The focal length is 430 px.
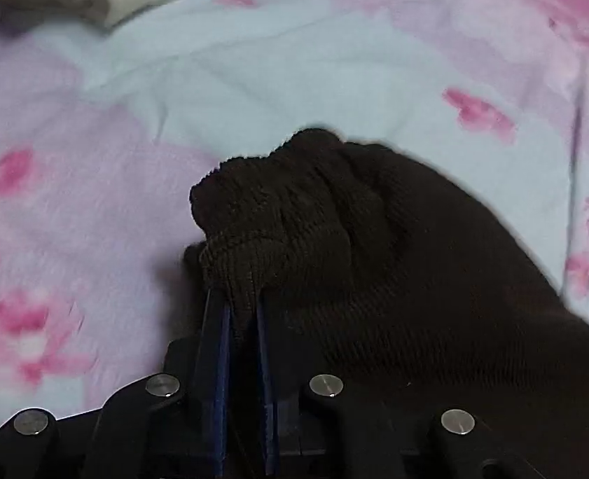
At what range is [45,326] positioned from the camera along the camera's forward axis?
0.14m

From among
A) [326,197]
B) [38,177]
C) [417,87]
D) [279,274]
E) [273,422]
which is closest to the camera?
[273,422]

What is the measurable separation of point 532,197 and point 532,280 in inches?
5.30

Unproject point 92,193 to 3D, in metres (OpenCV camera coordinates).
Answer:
(-0.093, -0.020, 0.183)

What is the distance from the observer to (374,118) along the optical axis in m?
0.27

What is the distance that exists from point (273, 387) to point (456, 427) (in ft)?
0.11

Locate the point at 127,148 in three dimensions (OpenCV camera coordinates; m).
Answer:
(-0.086, -0.046, 0.207)

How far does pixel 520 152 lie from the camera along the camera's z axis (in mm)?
289

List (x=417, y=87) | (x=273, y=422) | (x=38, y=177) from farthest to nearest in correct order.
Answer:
(x=417, y=87) → (x=38, y=177) → (x=273, y=422)

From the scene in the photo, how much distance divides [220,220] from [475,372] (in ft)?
0.33

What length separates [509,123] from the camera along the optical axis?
30.6 cm

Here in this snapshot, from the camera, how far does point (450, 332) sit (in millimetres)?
133

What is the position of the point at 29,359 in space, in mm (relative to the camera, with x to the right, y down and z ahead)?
(-94, 47, 131)

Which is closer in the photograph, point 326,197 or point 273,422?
point 273,422

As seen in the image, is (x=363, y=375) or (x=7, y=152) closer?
(x=363, y=375)

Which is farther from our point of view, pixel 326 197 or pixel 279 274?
pixel 326 197

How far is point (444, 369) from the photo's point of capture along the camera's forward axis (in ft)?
0.44

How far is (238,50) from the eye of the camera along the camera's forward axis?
0.28 metres

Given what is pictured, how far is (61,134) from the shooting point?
0.648 feet

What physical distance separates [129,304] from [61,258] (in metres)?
0.03

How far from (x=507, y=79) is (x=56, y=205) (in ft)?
1.34

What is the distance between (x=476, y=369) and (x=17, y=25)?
36.7 centimetres

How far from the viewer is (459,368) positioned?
13.4 cm
